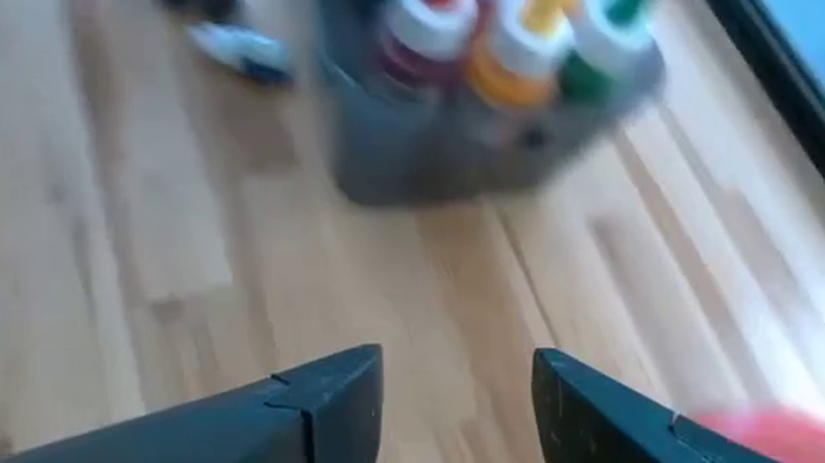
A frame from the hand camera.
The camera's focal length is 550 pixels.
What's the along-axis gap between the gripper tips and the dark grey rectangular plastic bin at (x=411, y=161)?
The approach depth from the fingertips to the dark grey rectangular plastic bin at (x=411, y=161) is about 14.7 cm.
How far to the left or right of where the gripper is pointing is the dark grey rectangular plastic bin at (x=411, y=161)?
The left/right gap between the gripper fingers and the dark grey rectangular plastic bin at (x=411, y=161) measures 1.1 cm to the left.
